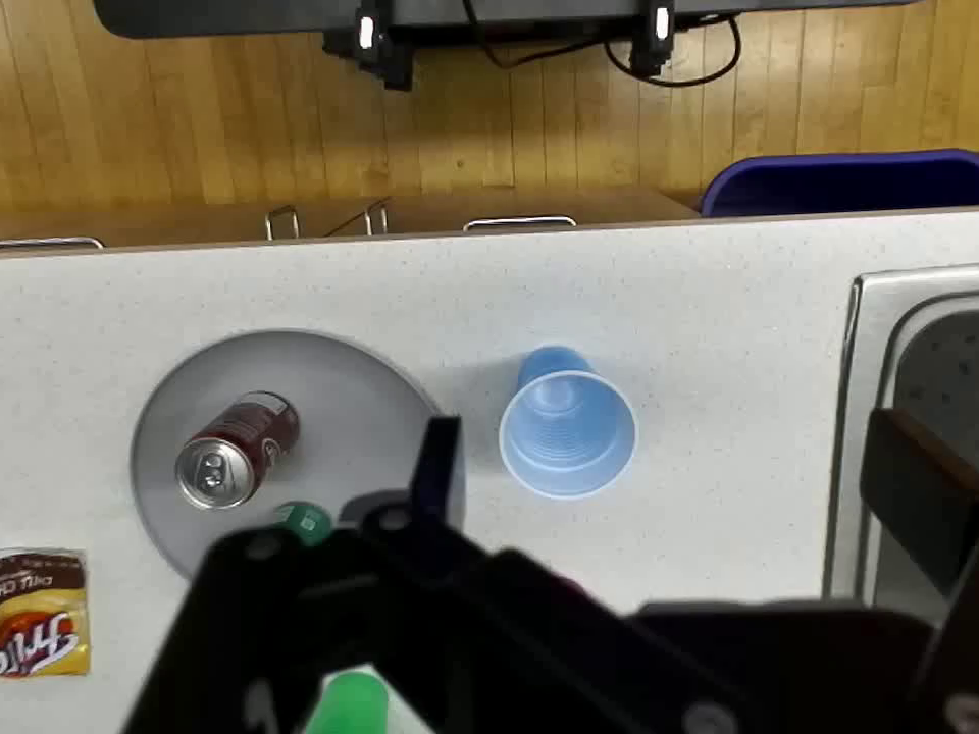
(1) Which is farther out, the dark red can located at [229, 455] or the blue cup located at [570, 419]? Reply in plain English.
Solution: Of the dark red can located at [229, 455] and the blue cup located at [570, 419], the camera is farther from the blue cup.
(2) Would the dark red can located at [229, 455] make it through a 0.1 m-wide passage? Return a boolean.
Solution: True
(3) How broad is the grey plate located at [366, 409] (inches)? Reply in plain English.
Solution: The grey plate located at [366, 409] measures 5.8 in across.
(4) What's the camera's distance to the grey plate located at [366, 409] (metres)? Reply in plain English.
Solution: From the viewpoint of this photo, the grey plate located at [366, 409] is 0.601 m away.
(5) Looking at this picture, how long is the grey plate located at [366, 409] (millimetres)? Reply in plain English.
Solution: The real-world length of the grey plate located at [366, 409] comes to approximately 243 mm.
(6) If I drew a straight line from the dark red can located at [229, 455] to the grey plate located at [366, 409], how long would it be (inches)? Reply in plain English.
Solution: The estimated distance from the grey plate located at [366, 409] to the dark red can located at [229, 455] is 4.9 in.
